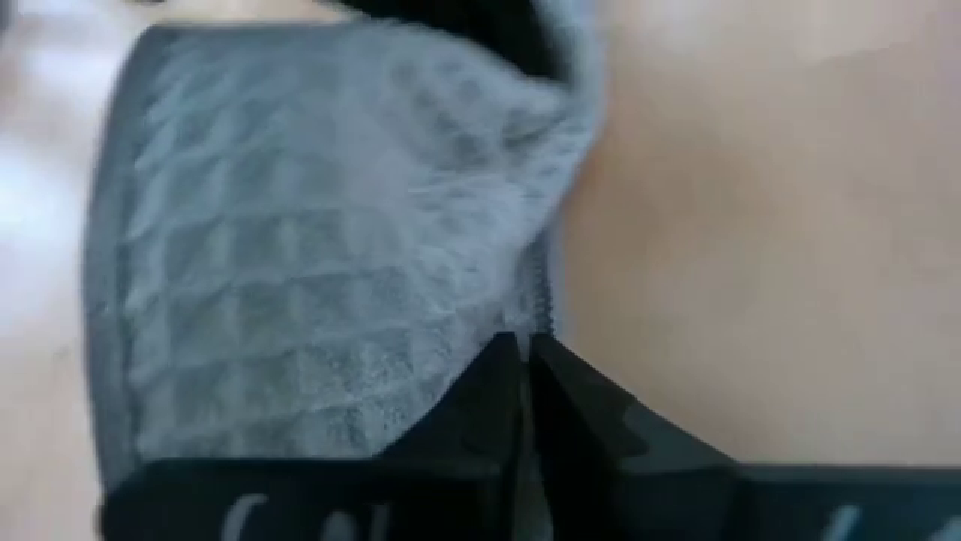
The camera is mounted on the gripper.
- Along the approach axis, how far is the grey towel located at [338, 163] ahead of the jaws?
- approximately 1.5 centimeters
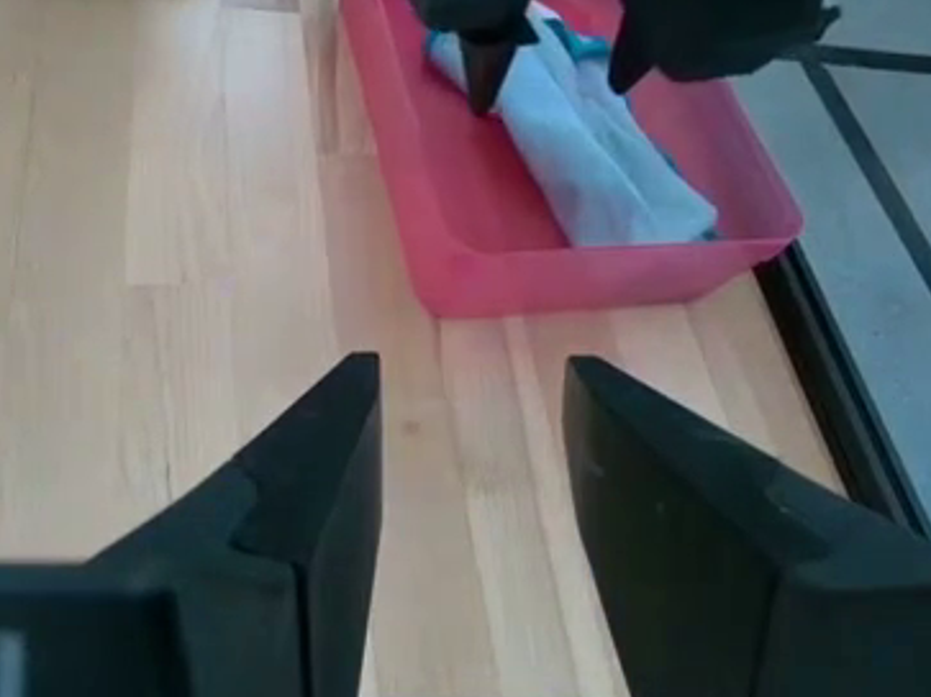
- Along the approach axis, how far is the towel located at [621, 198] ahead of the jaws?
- approximately 31.4 centimeters
